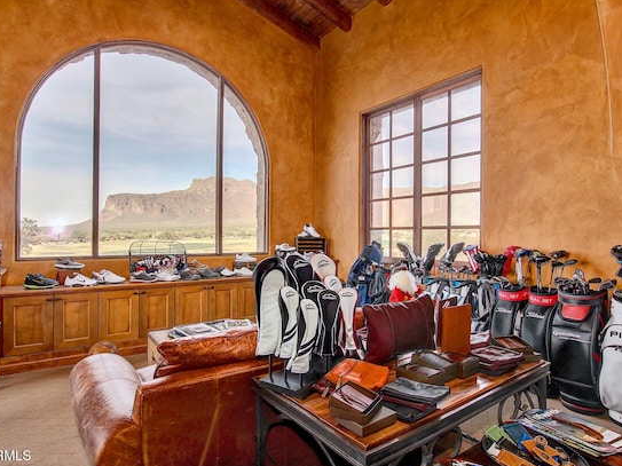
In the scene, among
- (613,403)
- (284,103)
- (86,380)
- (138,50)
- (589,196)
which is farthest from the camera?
(284,103)

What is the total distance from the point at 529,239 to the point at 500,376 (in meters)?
2.35

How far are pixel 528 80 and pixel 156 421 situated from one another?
416 centimetres

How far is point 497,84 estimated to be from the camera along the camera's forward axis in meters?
4.02

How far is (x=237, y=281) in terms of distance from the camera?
5181mm

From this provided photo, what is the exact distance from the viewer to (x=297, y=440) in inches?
76.1

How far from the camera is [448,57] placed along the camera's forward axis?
14.8 ft

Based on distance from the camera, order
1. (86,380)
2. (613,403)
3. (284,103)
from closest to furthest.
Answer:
(86,380)
(613,403)
(284,103)

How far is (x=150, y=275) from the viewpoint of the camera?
477 centimetres

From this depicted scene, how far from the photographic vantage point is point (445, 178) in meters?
4.65

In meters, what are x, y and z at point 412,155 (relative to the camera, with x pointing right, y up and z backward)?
(1.33, 1.02, -5.06)

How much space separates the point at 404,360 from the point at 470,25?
3.96 m

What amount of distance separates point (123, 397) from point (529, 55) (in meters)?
4.35

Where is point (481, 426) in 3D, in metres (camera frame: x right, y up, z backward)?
(1.22, -1.38, -2.77)

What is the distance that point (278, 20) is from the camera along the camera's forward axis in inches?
241

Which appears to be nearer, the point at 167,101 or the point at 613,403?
the point at 613,403

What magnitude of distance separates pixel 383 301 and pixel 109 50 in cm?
463

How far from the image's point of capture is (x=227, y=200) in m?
5.92

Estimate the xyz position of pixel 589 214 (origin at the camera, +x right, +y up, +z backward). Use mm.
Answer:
(2402, 158, -3329)

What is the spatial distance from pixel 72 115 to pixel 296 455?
15.6 ft

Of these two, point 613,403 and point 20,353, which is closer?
point 613,403

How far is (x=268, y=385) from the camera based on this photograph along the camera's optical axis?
1668 millimetres
